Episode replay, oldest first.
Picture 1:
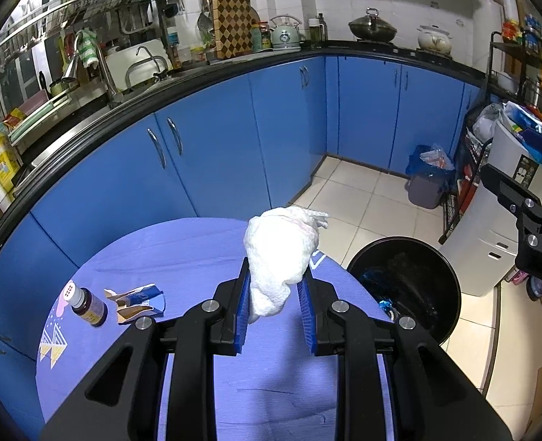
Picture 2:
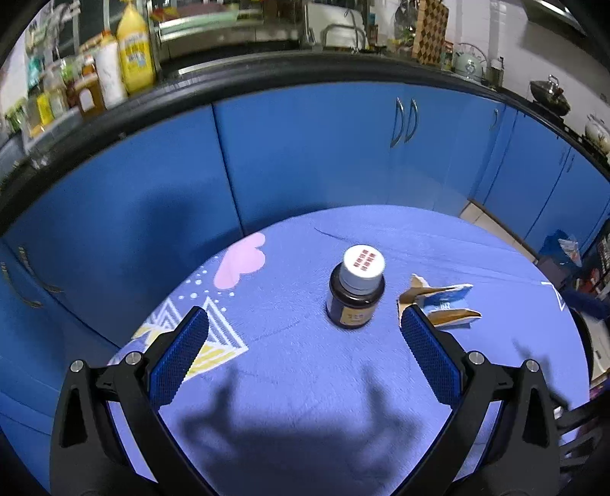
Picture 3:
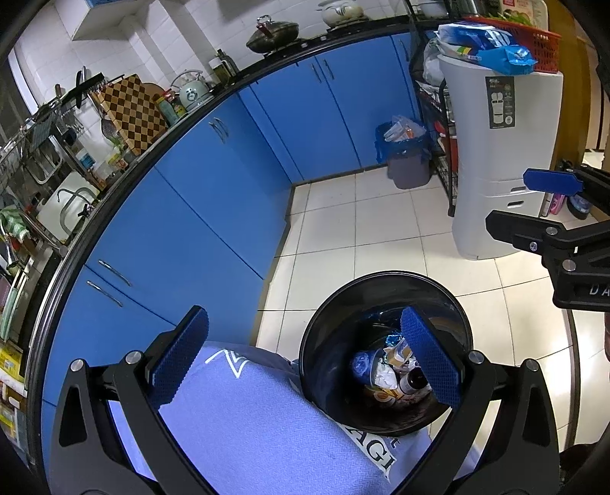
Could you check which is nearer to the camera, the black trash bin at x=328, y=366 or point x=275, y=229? black trash bin at x=328, y=366
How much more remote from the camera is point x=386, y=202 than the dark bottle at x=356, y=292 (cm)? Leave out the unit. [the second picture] 42.2
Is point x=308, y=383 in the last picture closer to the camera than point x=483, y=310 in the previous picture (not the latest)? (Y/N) N
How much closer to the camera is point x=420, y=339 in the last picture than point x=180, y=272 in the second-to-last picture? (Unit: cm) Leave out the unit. 26.3
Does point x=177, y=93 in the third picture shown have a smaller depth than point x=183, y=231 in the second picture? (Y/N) N
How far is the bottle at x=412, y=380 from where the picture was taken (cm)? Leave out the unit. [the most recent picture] 35.3
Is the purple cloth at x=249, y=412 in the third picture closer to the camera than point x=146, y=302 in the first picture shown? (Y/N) Y
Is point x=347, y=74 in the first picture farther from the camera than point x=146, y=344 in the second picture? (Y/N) Y
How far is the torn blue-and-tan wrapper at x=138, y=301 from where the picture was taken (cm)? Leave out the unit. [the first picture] 25.1
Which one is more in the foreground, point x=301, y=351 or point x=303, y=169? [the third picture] point x=301, y=351
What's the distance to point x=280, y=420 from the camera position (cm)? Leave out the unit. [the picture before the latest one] 14.1
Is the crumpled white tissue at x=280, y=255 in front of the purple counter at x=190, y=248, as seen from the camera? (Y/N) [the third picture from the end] Y
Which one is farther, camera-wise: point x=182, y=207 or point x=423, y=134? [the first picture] point x=423, y=134
